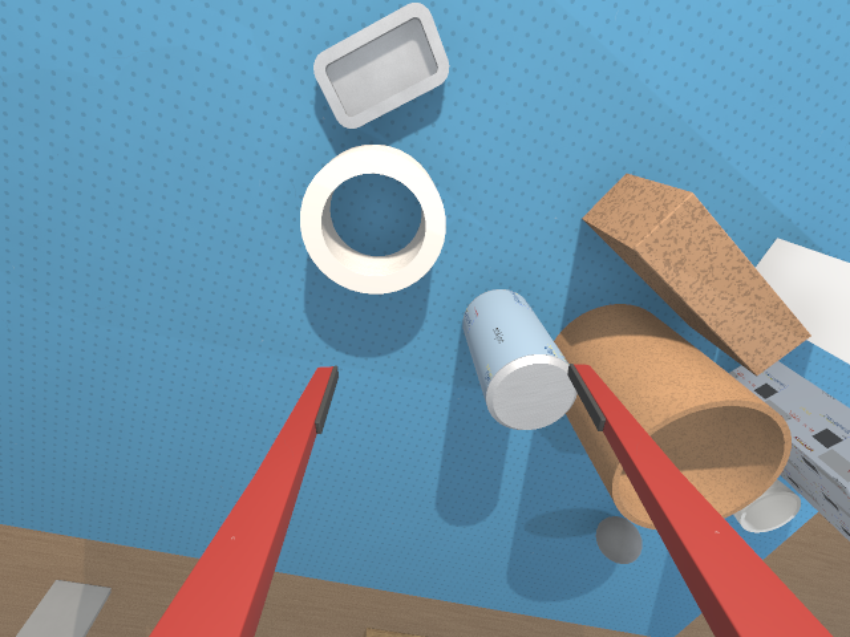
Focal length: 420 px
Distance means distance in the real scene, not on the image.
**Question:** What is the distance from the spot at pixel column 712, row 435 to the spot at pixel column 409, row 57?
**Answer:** 39 cm

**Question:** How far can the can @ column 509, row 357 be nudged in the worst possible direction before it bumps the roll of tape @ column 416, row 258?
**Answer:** 6 cm

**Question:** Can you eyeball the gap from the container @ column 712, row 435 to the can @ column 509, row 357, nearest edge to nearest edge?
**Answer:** 3 cm

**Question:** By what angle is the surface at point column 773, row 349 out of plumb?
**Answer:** 90 deg

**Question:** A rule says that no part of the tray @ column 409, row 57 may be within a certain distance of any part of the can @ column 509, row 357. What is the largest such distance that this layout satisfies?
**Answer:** 17 cm

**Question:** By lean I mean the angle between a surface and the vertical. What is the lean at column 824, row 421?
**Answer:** 0 deg

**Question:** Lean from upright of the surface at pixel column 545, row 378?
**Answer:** 90 deg

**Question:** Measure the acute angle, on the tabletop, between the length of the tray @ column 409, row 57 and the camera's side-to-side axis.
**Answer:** 25 deg

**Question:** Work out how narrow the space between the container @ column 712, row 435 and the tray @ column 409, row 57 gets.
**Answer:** 24 cm

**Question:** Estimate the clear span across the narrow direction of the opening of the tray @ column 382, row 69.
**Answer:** 4 cm

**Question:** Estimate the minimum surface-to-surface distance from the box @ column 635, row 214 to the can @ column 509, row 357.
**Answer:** 8 cm

